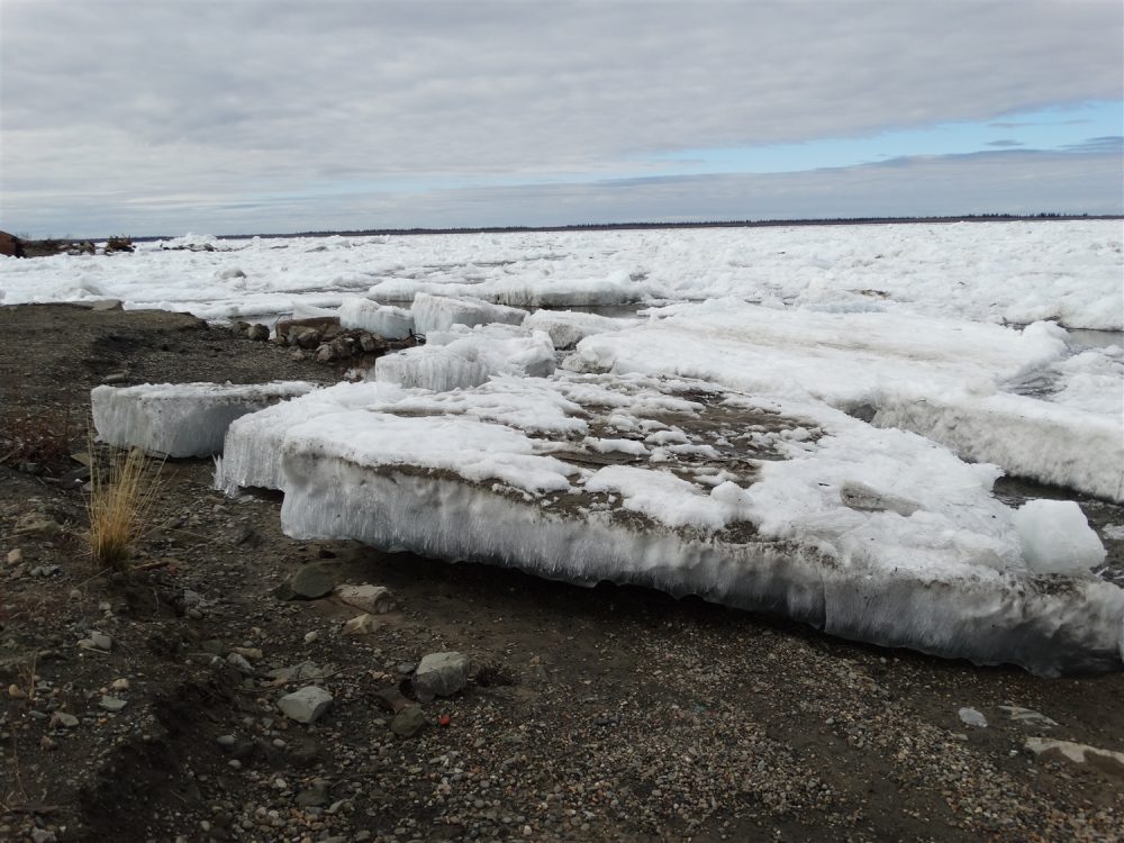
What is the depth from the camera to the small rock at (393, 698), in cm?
322.9
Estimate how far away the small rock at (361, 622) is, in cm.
375.2
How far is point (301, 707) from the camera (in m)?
3.115
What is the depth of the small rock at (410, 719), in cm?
308.9
